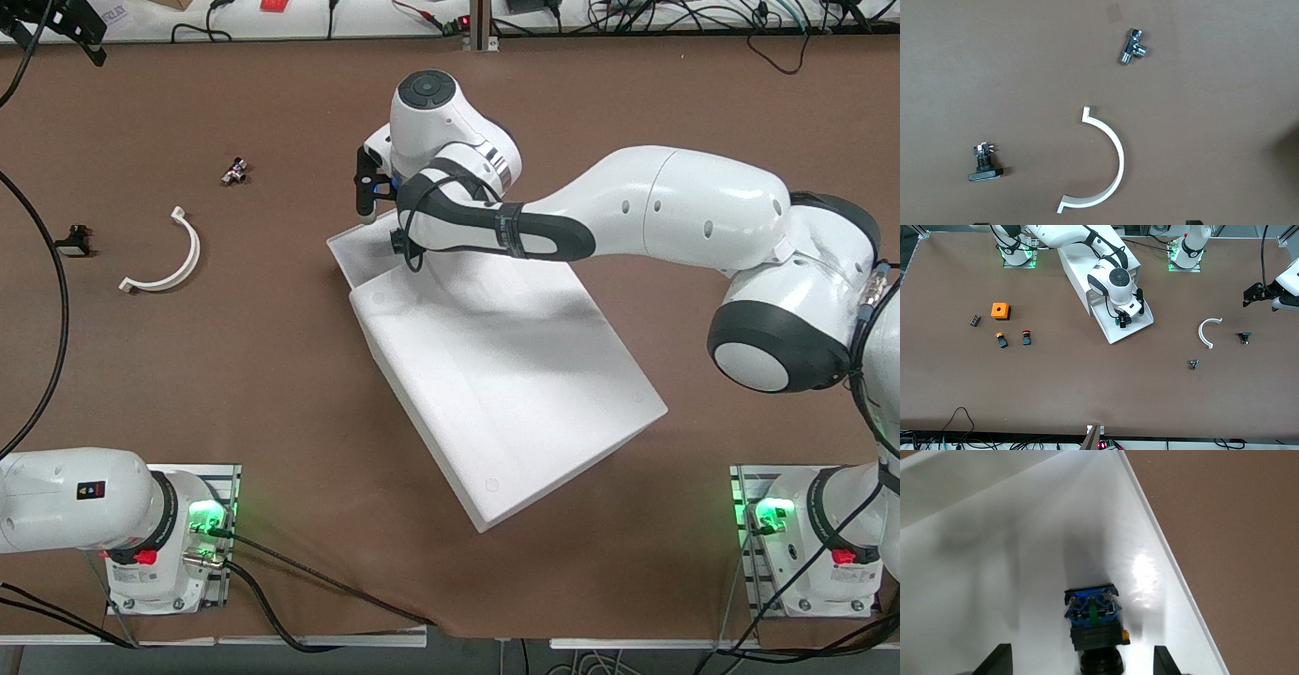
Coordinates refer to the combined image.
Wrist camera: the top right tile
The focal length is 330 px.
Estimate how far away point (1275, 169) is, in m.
0.567
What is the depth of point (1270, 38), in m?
0.546
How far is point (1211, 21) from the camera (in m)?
0.547
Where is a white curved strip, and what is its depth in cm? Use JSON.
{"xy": [1121, 159], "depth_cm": 56.0}
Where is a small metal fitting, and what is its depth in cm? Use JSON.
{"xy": [1133, 48], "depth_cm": 53.9}
